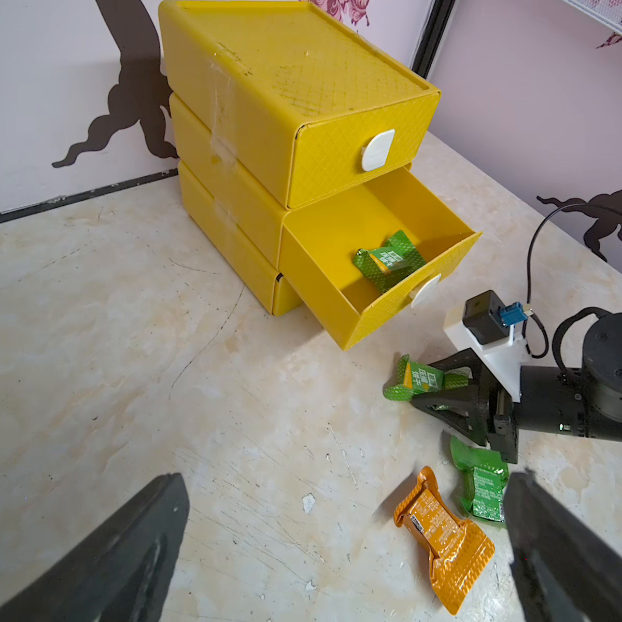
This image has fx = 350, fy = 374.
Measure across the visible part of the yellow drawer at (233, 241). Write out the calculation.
Real span ≈ 20.8 cm
Edges: (179, 175), (289, 309)
Span in the image = √((289 − 179)² + (309 − 175)²) = 173 px
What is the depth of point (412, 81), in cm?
34.5
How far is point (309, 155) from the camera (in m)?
0.26
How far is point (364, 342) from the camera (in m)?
0.42
